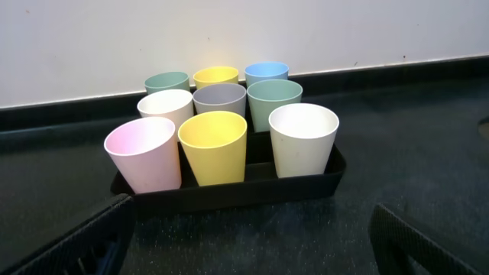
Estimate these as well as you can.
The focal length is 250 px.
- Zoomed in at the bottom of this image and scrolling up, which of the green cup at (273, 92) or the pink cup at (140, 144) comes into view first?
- The pink cup.
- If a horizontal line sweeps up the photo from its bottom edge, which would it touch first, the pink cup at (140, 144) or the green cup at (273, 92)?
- The pink cup.
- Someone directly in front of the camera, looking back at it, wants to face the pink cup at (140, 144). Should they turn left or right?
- Right.
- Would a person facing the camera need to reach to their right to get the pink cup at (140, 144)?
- Yes.
